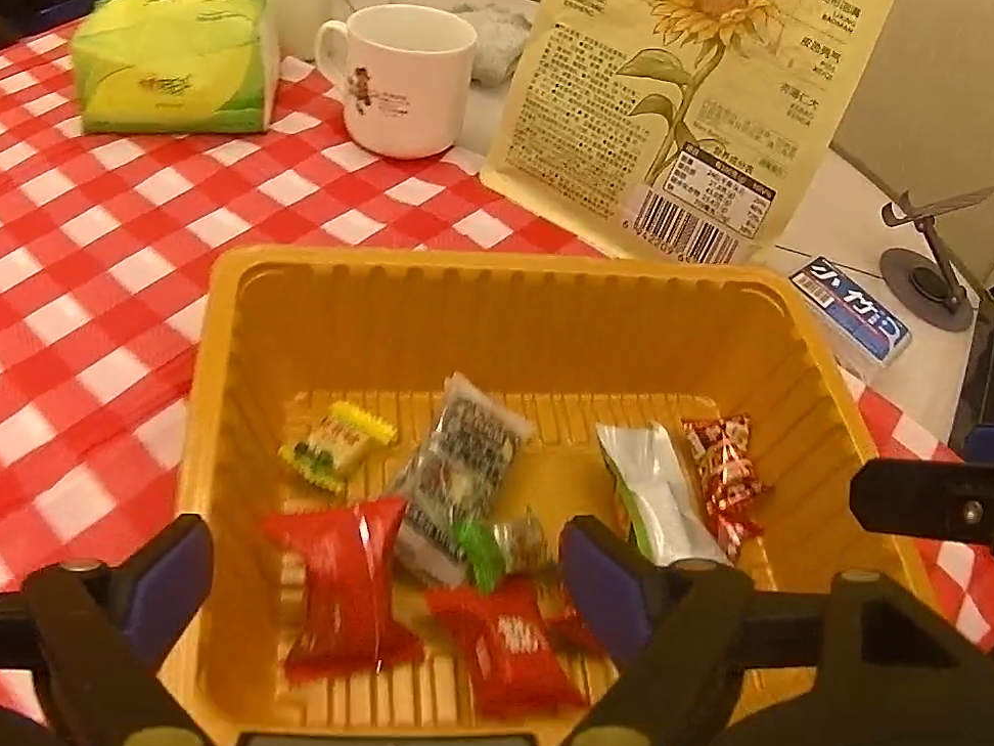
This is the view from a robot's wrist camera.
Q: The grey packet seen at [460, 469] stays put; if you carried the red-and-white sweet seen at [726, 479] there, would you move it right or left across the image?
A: left
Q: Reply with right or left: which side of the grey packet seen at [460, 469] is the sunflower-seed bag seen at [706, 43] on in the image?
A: right
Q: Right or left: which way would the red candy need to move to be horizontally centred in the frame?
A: right
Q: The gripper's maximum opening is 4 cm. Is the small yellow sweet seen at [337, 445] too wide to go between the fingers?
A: no
